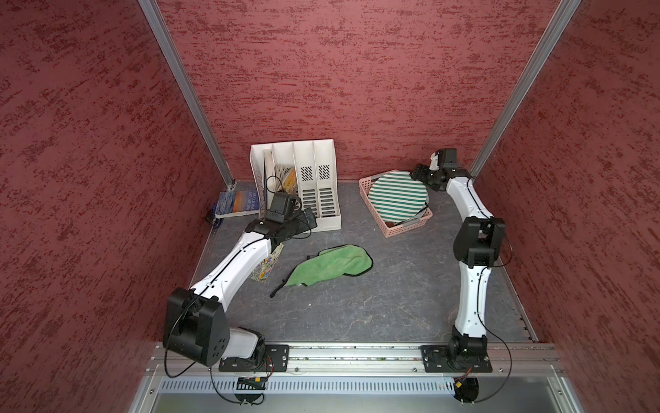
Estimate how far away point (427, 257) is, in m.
0.982
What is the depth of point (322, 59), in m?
0.831
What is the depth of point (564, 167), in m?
0.744
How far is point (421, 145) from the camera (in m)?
1.106
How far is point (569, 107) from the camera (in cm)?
72.8
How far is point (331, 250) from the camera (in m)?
0.982
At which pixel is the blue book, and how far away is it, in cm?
(226, 200), 113.4 cm
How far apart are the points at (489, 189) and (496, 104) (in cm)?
35.5
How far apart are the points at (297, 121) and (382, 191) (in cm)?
47.5
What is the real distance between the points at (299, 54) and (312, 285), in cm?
79.0
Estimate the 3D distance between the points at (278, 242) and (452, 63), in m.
0.813
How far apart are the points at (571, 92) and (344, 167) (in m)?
0.824
